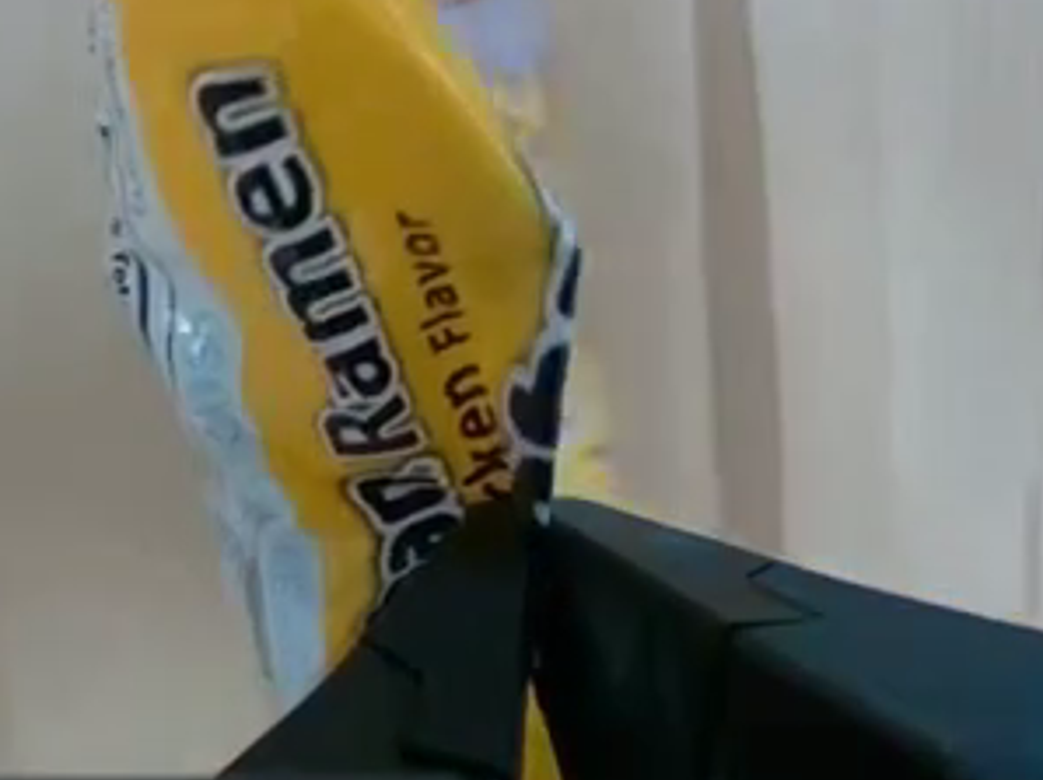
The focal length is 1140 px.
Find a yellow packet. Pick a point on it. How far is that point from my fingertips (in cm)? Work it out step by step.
Where the fingertips would meet: pixel (525, 556), depth ≈ 11.0 cm
Yellow packet: pixel (344, 236), depth ≈ 9.8 cm
Ahead = object depth - fingertip depth = 9.8 - 11.0 = -1.2 cm
Right of the fingertips ≈ -1.7 cm
Down from the fingertips ≈ -3.0 cm
Straight-line distance = sqrt(ahead^2 + right^2 + down^2) = sqrt((-1.2)^2 + (-1.7)^2 + (-3.0)^2) = 3.7 cm
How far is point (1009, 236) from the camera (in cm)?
23.4
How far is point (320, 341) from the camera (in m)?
0.101
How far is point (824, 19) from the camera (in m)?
0.213
